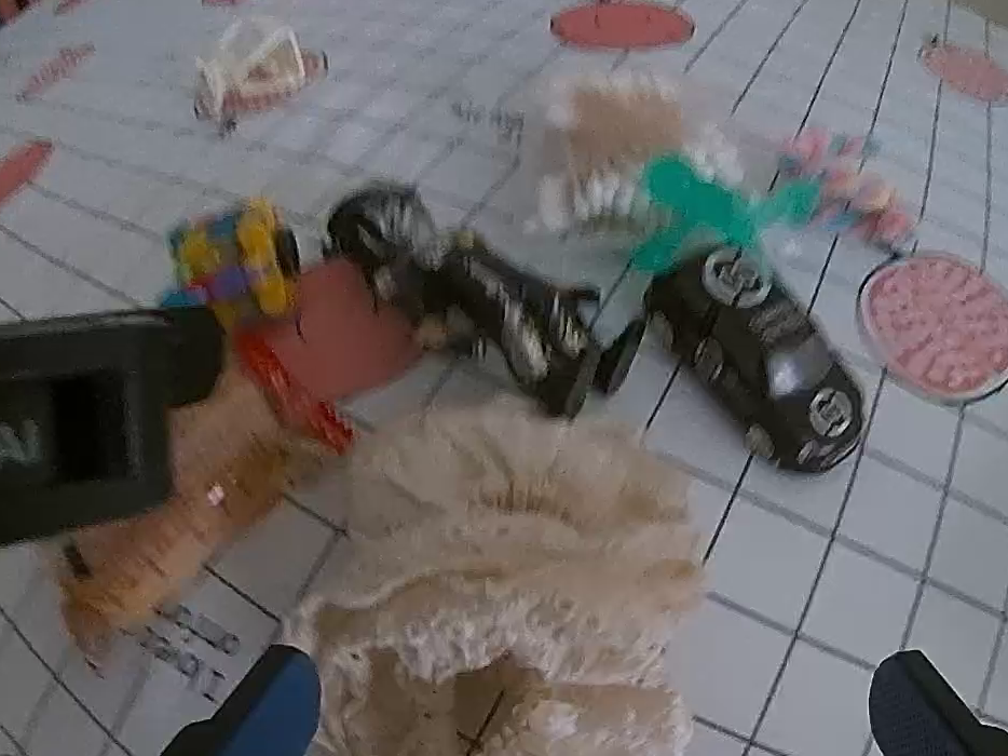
[request] So how far away from us is the black toy car located at (718,307) in this picture? No need to be exact. Tell me briefly.
[reply] That's 170 mm.
